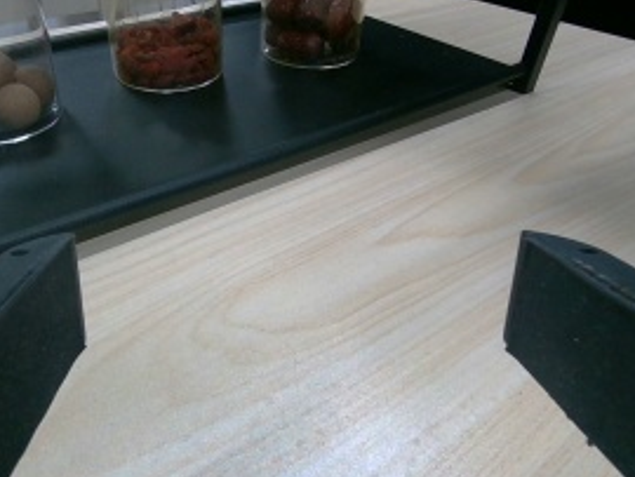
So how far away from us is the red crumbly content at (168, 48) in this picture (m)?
0.274 m.
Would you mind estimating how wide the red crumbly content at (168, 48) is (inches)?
1.4 in.
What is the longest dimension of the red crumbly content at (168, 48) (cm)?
5.7 cm.
